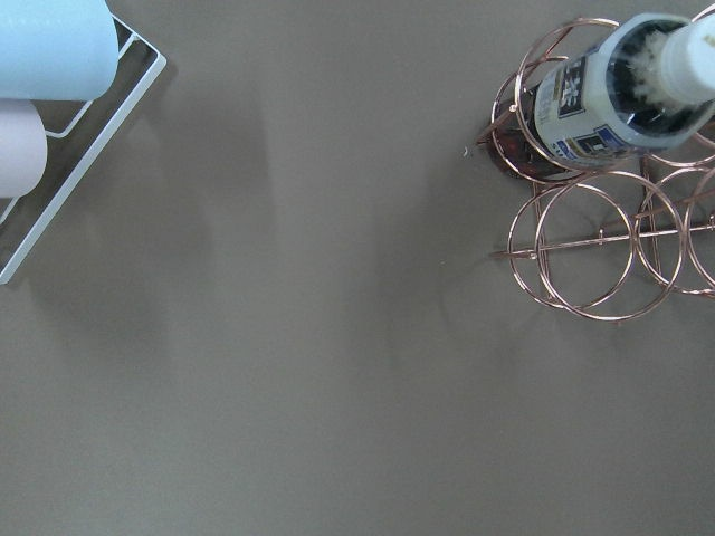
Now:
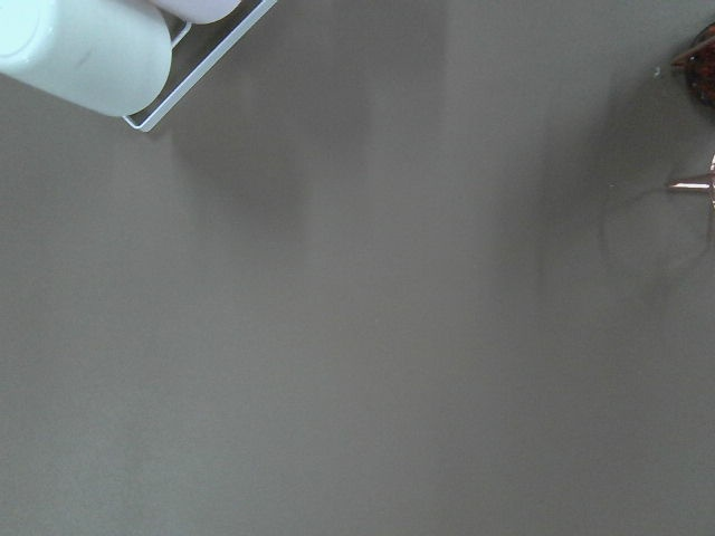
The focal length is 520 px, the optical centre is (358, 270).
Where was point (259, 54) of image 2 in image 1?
[98, 194]
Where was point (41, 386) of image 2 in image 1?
out of view
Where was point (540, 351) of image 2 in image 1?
[406, 425]
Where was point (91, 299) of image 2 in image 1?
out of view
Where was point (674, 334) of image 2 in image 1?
[527, 389]
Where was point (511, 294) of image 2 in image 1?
[369, 377]
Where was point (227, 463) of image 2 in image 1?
out of view
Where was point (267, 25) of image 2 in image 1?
[100, 166]
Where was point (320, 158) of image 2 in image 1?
[169, 280]
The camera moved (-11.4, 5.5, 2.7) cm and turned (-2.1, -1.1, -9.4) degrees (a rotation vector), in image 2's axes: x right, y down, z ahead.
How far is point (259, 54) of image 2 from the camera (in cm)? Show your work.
Same point in image 1: (98, 194)
Lens distortion: small
Corrected for the turn = (98, 194) rotated by (2.1, 1.1, 9.4) degrees = (126, 135)
Disparity in x = 126 − 259 = -133 px
Pixels from centre = 126 − 358 = -232 px
Depth = (focal length × move right − pixels from centre × move ahead) ÷ disparity = (520 × (-11.4) − (-232) × 2.7) ÷ (-133) = (-5928 − (-626.4)) ÷ (-133) = -5301.6 ÷ (-133) = 39.9 cm
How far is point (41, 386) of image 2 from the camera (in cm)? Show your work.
Same point in image 1: out of view, so can't triangulate
Depth by eye ≈ 41.4 cm
